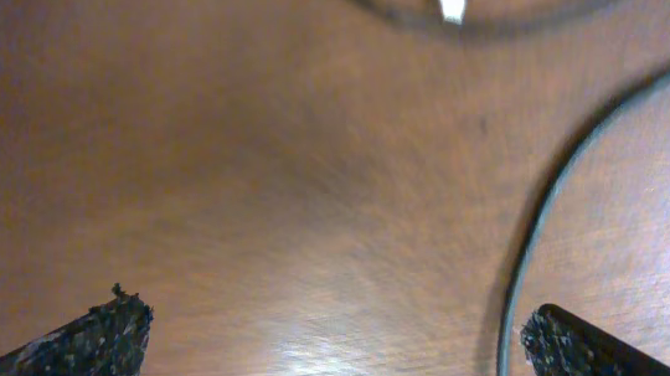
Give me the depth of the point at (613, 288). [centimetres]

The point at (613, 288) is at a depth of 13.5 cm.

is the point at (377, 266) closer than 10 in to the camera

yes

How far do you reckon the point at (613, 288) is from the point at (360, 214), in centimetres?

A straight line from the point at (613, 288) to the point at (360, 214) would be 9.1 cm long.

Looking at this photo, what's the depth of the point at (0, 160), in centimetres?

The point at (0, 160) sits 18.6 cm from the camera.

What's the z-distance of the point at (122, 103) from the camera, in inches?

Looking through the camera, the point at (122, 103) is about 6.4 in away.

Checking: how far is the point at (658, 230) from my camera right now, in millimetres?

Measured from the camera, the point at (658, 230) is 127 mm away.

